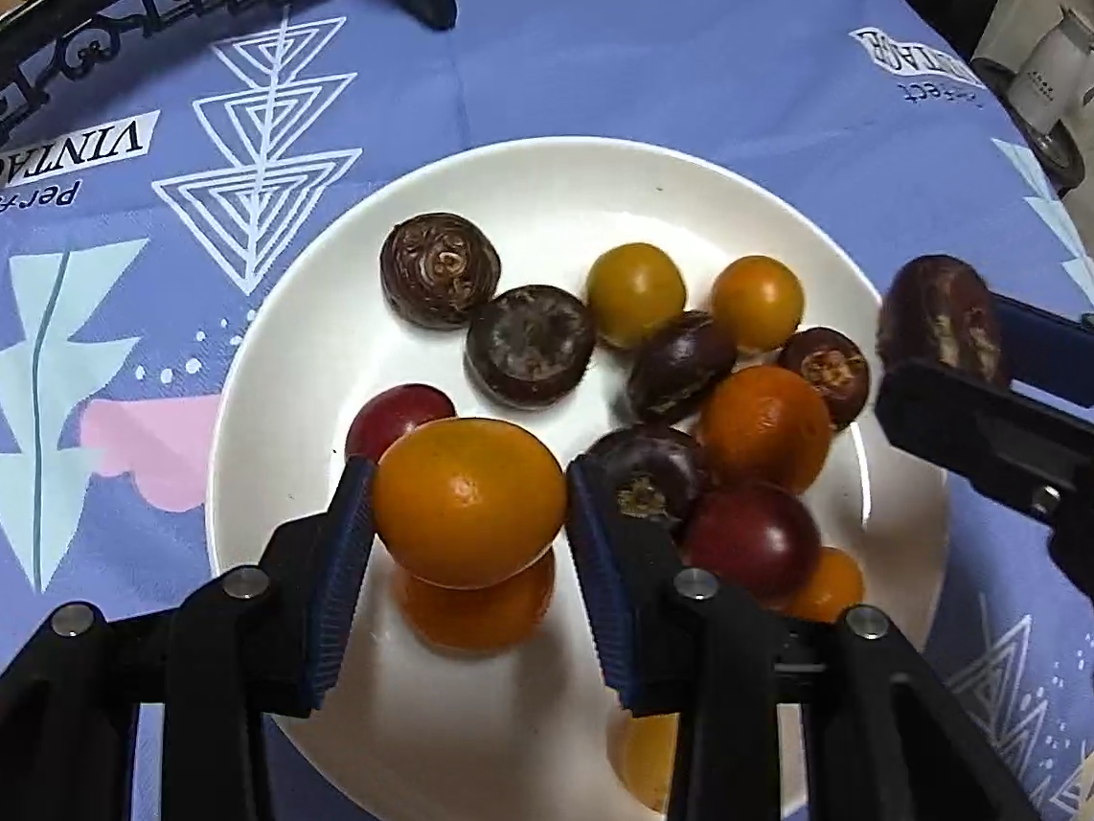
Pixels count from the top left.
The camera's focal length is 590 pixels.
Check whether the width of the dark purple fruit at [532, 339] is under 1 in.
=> nope
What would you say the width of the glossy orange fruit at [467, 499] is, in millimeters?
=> about 37 mm
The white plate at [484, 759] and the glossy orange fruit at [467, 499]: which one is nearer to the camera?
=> the glossy orange fruit
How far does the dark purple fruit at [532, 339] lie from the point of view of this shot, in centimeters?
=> about 18.6 cm
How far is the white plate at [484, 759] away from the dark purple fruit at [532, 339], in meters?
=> about 0.135 m
